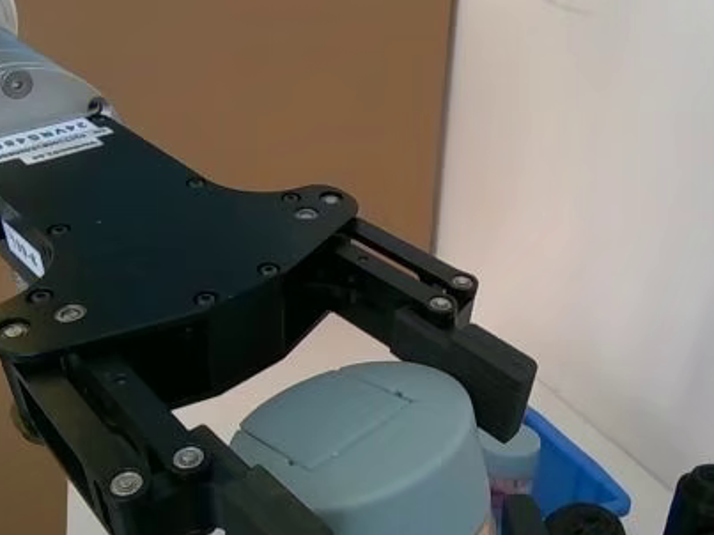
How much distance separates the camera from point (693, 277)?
562 millimetres

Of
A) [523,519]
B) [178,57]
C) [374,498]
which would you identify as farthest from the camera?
[178,57]

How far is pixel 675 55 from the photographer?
1.848ft

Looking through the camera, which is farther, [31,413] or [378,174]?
[378,174]

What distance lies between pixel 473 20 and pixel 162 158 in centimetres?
73.1

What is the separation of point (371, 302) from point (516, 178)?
0.660 meters

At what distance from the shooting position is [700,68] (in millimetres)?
542

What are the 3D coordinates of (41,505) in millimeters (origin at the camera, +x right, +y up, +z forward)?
(-398, -302, 874)

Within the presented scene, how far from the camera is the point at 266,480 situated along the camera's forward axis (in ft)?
0.411

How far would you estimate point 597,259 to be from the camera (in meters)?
0.671

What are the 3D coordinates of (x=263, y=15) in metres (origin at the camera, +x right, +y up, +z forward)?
(-0.104, 0.280, 0.798)

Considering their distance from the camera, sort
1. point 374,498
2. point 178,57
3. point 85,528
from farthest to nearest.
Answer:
point 178,57, point 85,528, point 374,498

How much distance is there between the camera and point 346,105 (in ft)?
2.843

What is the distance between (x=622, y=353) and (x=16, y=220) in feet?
1.941

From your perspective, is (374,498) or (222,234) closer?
(374,498)

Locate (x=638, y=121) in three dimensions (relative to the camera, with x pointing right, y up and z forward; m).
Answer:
(0.246, 0.127, 0.608)

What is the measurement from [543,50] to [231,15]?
33.8 centimetres

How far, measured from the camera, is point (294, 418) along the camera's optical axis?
0.133 meters

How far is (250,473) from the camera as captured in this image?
0.128m

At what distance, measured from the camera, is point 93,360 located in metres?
0.130

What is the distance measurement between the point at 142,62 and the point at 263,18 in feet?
0.462

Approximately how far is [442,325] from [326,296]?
33 millimetres
